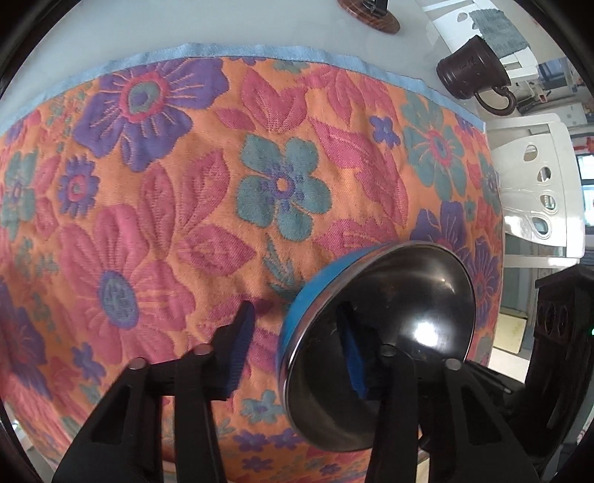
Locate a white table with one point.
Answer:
(260,30)

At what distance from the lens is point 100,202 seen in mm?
99

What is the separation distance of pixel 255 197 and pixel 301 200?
2.7 centimetres

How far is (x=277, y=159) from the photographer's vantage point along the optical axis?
12.9cm

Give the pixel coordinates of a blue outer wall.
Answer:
(306,300)

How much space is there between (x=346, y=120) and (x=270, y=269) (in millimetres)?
114

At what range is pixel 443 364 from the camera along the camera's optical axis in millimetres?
64

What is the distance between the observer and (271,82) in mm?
125

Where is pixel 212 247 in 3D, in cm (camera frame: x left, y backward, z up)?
(4.5, -12.1, 0.0)

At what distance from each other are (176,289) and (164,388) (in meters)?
0.063

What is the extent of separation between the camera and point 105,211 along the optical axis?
0.329ft

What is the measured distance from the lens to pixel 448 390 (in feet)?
0.163

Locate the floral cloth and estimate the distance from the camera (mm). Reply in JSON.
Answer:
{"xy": [185, 186], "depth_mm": 115}

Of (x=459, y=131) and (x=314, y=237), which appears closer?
(x=314, y=237)

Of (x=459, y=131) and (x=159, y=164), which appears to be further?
(x=459, y=131)

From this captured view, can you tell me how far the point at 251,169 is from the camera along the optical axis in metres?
0.125

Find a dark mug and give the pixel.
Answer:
(471, 71)

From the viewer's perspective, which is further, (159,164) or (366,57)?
(366,57)

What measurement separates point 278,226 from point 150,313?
0.093 m

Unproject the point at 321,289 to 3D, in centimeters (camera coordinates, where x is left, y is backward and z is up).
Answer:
(-1.0, -8.2, -1.5)

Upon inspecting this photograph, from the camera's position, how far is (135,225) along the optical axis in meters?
0.107
